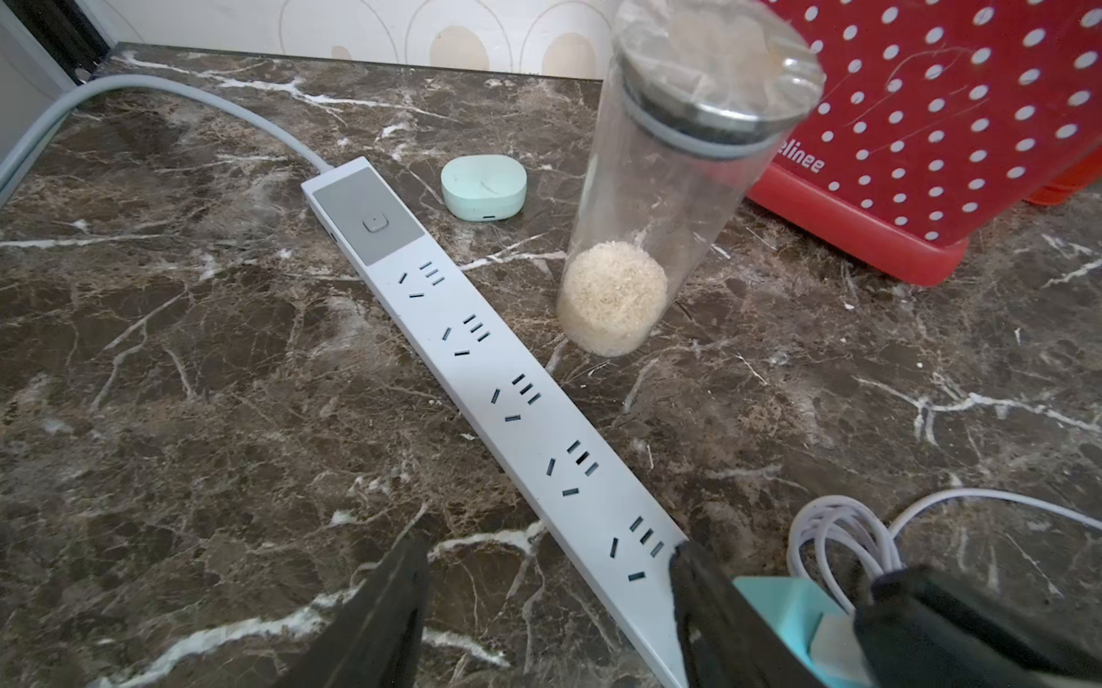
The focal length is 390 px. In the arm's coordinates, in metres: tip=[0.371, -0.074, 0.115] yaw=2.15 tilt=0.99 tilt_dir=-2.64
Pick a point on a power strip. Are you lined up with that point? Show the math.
Power strip: at (617, 534)
Where the gripper would land, going straight down: (520, 568)
Offset right in the picture ~ 0.041 m
Offset up in the picture ~ 0.012 m
Picture right, in the arm's axes = (cos(yaw), sin(yaw)) = (cos(2.15), sin(2.15)) = (-0.547, 0.837)
Picture up, in the arm's axes = (-sin(yaw), cos(yaw)) = (-0.837, -0.547)
Move = offset right * picture right + offset up * picture up = 0.041 * (-0.547, 0.837) + 0.012 * (-0.837, -0.547) = (-0.032, 0.028) m
Goal = tip + move = (0.371, -0.074) + (-0.032, 0.028) = (0.339, -0.046) m
Length of the move = sqrt((-0.032)**2 + 0.028**2) = 0.043 m
Lined up (within 0.02 m)? 0.043 >= 0.02, so no
